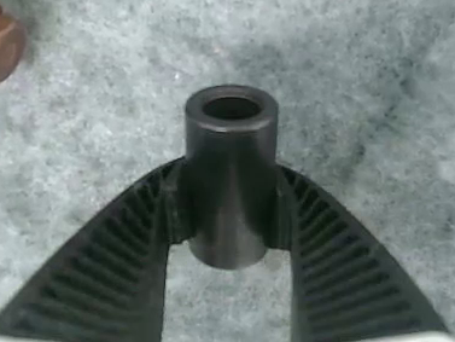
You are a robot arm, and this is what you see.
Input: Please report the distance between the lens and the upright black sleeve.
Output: ~0.107 metres.
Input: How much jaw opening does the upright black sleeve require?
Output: ~0.019 metres.
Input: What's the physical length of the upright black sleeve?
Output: ~0.040 metres.
